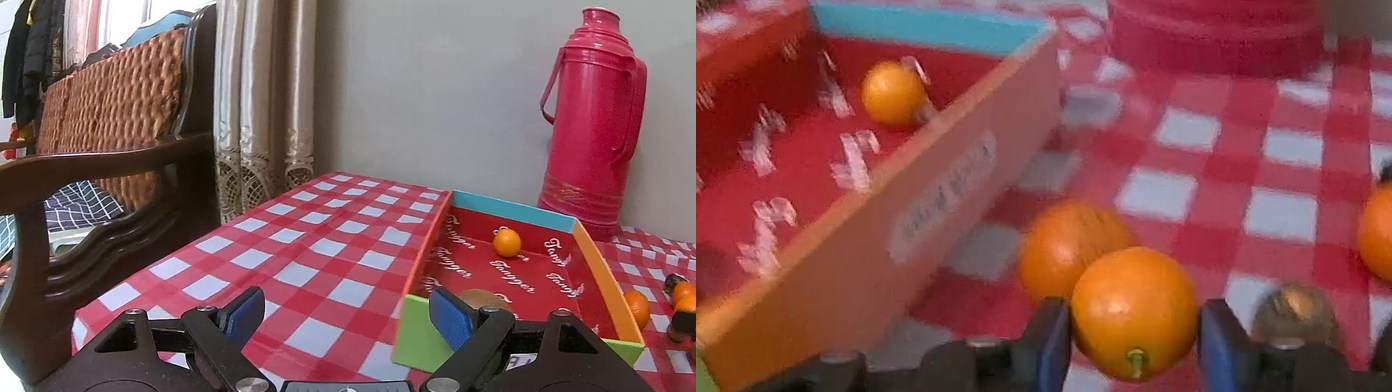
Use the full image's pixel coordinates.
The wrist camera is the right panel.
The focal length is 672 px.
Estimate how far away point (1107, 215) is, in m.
0.225
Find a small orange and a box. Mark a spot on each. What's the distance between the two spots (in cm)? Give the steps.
Small orange: at (895, 93), depth ~ 32.8 cm
Box: at (795, 194), depth ~ 28.2 cm
Gap in the image plane ~ 6.1 cm
Depth gap = 32.8 - 28.2 = 4.6 cm
Straight-line distance = sqrt(gap in the image plane**2 + depth gap**2) = sqrt(6.1**2 + 4.6**2) = 7.6 cm
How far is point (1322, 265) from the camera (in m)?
0.257
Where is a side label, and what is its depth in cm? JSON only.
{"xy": [943, 209], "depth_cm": 23.7}
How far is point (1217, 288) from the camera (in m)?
0.245
